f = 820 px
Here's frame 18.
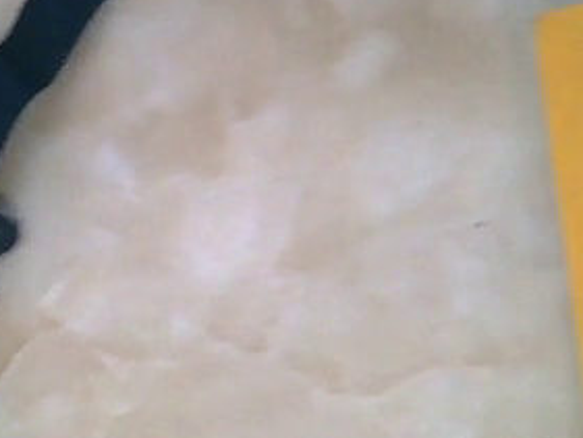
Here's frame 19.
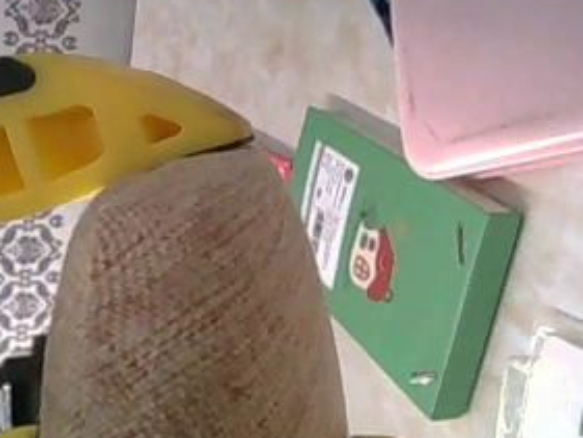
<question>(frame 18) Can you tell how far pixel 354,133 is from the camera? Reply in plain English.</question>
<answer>Its depth is about 8.5 inches.</answer>
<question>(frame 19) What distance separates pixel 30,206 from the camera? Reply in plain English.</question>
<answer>Its depth is about 4.6 inches.</answer>
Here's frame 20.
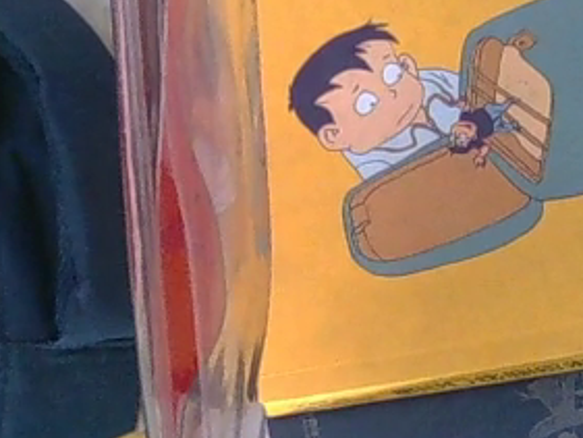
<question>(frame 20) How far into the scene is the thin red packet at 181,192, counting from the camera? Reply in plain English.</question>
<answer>The thin red packet at 181,192 sits about 2.8 inches away.</answer>
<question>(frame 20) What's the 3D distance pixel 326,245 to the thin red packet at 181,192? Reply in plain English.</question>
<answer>Roughly 6.7 inches.</answer>
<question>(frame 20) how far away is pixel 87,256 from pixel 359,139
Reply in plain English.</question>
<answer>It's about 3.5 inches.</answer>
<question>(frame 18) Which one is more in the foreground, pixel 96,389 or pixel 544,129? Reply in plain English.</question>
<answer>Looks like pixel 544,129.</answer>
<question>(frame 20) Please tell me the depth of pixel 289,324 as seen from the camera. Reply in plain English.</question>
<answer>9.3 inches, roughly.</answer>
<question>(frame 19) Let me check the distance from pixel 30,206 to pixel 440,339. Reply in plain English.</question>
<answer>Around 9.7 inches, point to point.</answer>
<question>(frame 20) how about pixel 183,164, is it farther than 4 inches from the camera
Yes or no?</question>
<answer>no</answer>
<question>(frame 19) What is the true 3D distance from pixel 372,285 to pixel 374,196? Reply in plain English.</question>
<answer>Roughly 1.6 inches.</answer>
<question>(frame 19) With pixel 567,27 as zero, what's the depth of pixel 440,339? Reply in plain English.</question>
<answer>It's 3.1 inches deeper.</answer>
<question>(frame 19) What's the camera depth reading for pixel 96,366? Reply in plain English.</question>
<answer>2.8 inches from the camera.</answer>
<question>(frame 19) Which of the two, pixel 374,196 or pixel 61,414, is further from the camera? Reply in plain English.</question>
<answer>Pixel 374,196 is the farther one.</answer>
